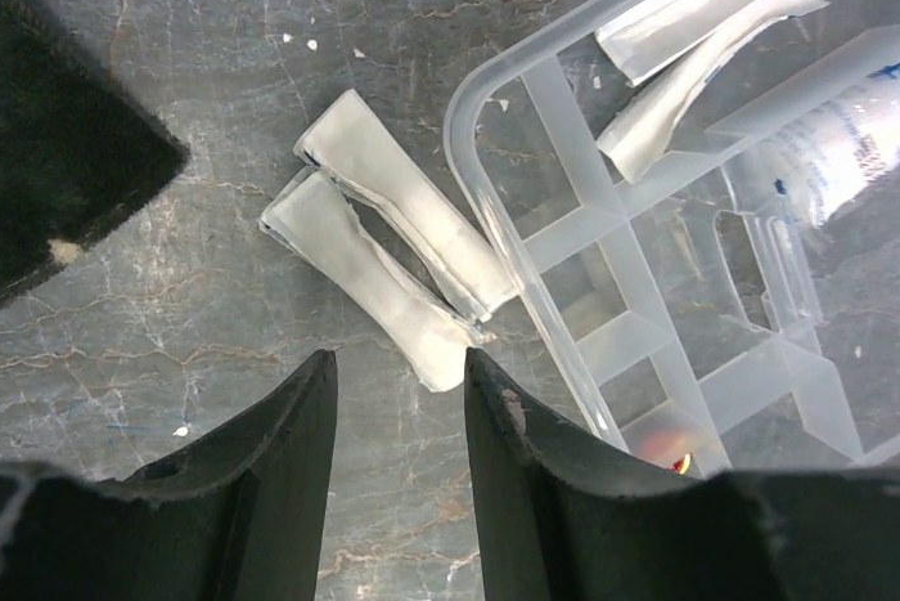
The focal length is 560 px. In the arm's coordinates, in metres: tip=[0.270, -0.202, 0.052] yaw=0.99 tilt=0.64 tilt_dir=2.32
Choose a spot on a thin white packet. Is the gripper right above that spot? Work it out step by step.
Thin white packet: pixel (634, 140)
Spot straight below the gripper: (383, 329)
Gap right in the image: about 0.081 m
Gap up in the image: about 0.058 m
Image right, in the arm's axes = (cos(yaw), sin(yaw)) = (cos(0.99), sin(0.99)) = (0.549, 0.836)
Image up, in the arm's axes = (-sin(yaw), cos(yaw)) = (-0.836, 0.549)
Move = gap right * image right + gap up * image up = 0.081 * (0.549, 0.836) + 0.058 * (-0.836, 0.549) = (-0.004, 0.100) m
Goal = tip + move = (0.270, -0.202) + (-0.004, 0.100) = (0.266, -0.102) m
Distance to move = sqrt((-0.004)^2 + 0.100^2) = 0.100 m
Lined up (within 0.02 m)? 0.100 >= 0.02, so no
